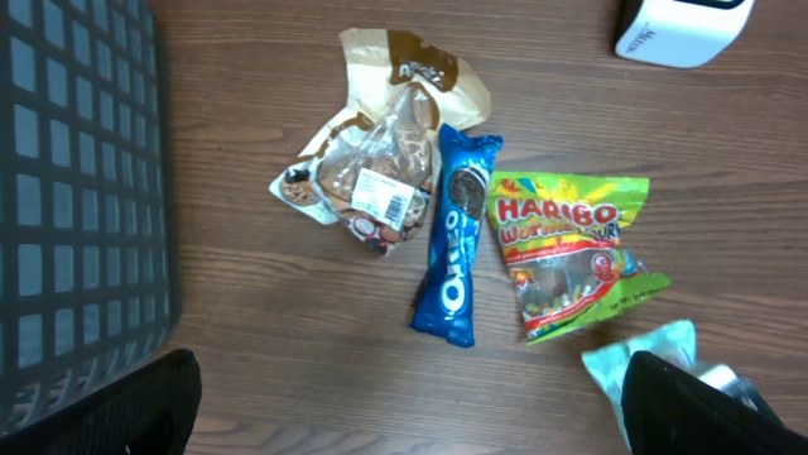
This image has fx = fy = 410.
the blue packet at pixel <442, 320> depth value	36 centimetres.
the pale green packet at pixel <677, 334> depth along approach from fingertips	20 centimetres.
the pale green packet at pixel <677, 334> lateral offset from the jaws	Right by 23 centimetres.
the blue packet at pixel <442, 320> lateral position vs fingertips	Right by 3 centimetres.
